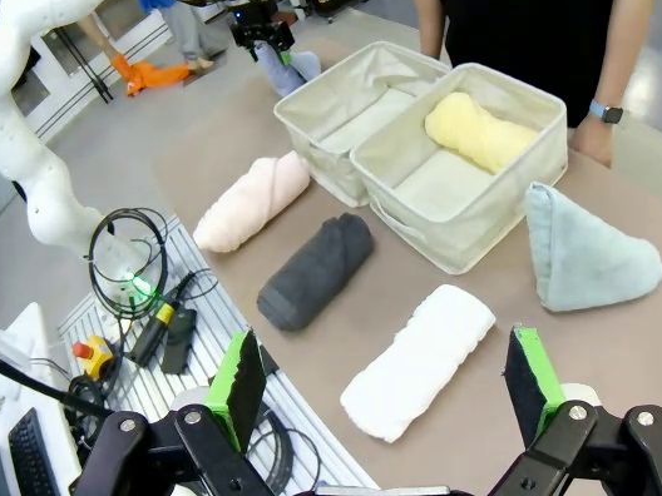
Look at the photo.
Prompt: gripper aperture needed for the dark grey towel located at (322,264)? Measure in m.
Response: 0.09

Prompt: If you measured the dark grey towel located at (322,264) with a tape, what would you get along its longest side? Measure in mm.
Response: 207

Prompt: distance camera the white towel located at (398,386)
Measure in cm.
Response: 51

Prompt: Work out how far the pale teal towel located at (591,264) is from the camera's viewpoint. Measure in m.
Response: 0.51

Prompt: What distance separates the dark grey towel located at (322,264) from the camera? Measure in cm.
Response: 66

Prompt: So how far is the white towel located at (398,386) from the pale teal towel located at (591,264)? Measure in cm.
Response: 28

